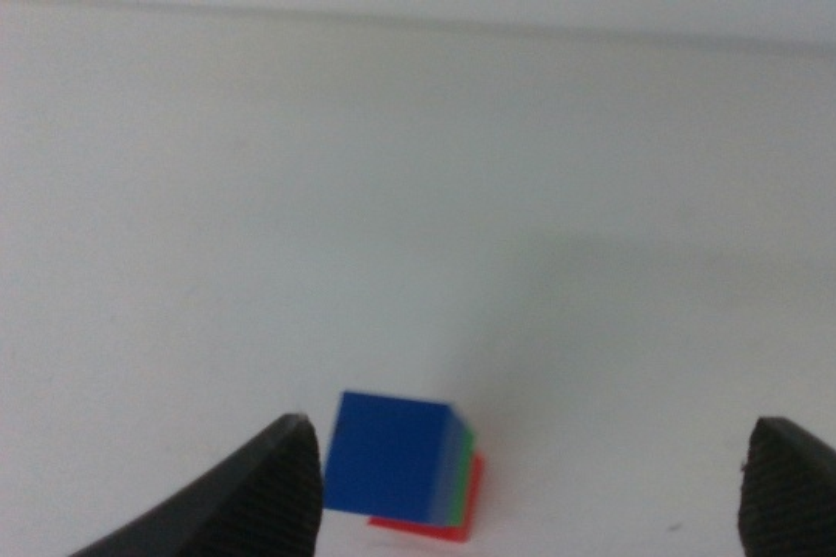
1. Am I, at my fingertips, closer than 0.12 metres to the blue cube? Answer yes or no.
no
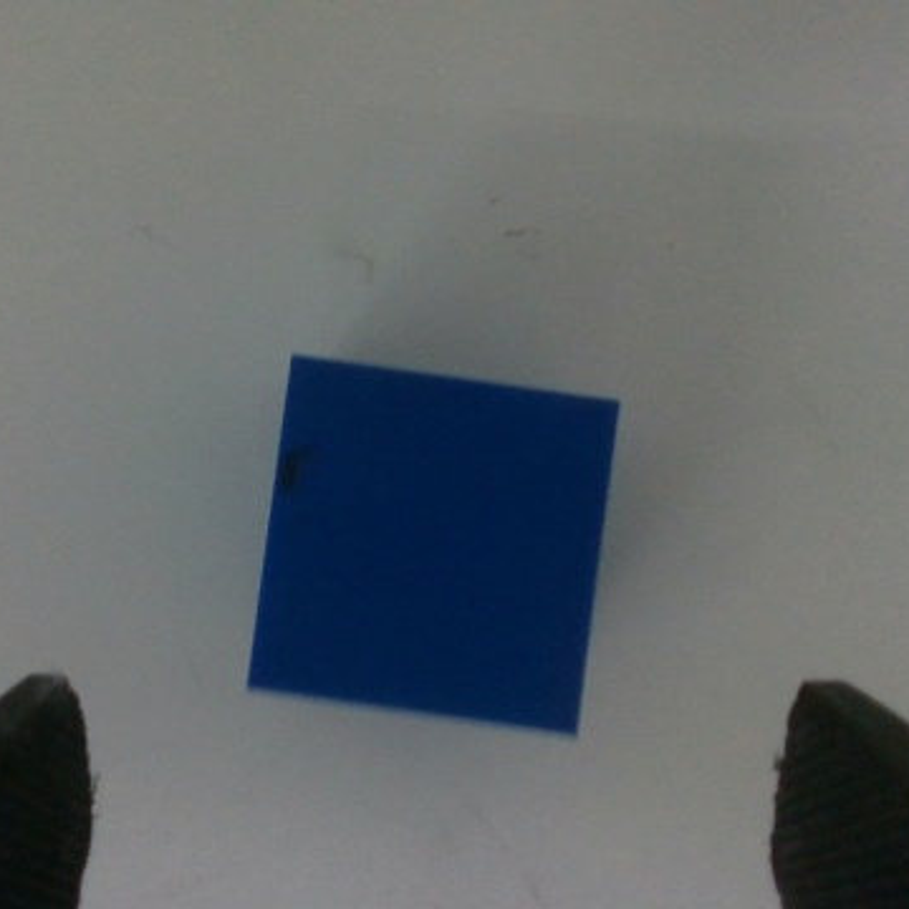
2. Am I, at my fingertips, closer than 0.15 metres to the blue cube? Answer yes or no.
yes
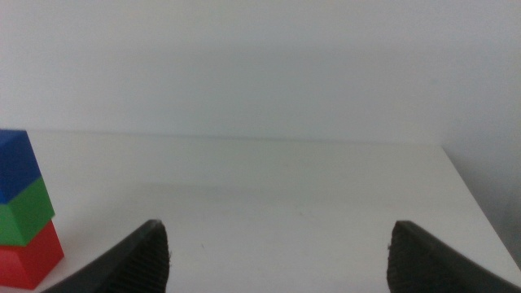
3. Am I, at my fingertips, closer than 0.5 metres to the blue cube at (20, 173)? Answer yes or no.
yes
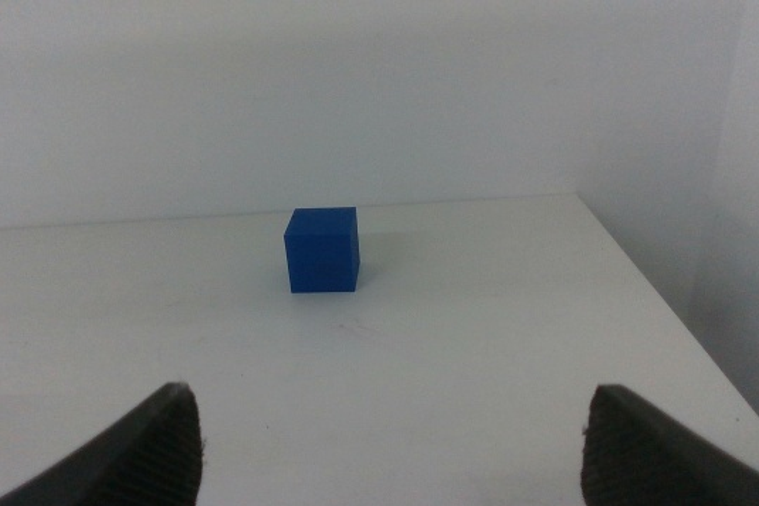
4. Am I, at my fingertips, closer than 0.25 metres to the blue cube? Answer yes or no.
no
